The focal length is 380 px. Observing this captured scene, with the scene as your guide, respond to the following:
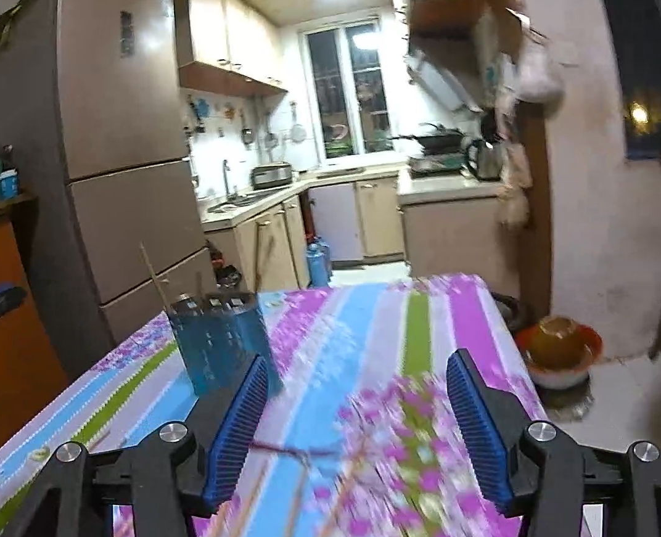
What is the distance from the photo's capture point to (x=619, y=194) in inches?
44.54

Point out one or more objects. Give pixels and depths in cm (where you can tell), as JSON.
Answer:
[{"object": "orange cabinet", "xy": [11, 351]}, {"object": "bowl", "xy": [561, 346], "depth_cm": 113.4}, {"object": "holder", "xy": [222, 340], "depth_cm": 46.7}, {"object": "chopstick", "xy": [154, 285]}, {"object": "fridge", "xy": [111, 146], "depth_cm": 93.5}]

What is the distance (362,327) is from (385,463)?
1.045 feet

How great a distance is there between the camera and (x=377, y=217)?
3.042m

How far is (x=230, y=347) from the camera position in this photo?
1.535ft

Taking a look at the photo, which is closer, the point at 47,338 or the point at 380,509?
the point at 380,509

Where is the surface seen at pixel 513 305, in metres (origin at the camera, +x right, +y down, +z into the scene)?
(0.809, 0.169, 1.539)

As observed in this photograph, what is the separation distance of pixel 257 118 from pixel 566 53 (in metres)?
2.839

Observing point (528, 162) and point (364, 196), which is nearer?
point (528, 162)

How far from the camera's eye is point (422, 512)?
0.906 feet

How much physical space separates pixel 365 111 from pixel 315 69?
0.634 m

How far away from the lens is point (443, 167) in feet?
6.598

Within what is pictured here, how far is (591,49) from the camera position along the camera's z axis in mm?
976

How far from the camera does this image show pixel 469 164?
5.394 feet

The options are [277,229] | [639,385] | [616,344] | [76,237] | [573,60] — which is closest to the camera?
[76,237]

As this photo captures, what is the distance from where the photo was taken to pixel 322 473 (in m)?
0.349

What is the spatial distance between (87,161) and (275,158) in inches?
106.99

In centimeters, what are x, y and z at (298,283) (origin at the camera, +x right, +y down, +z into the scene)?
(-22.1, 10.7, 263.5)
